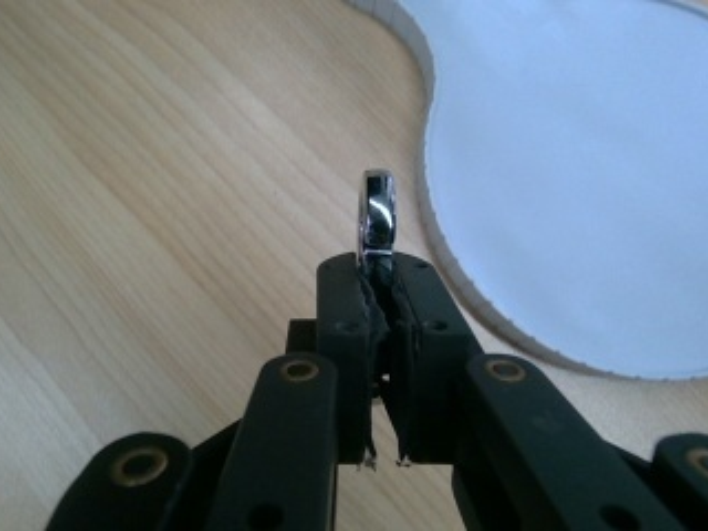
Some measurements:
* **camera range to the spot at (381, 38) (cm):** 22.3
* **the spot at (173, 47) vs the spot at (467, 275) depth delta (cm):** 3.2
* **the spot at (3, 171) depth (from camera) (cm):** 20.0
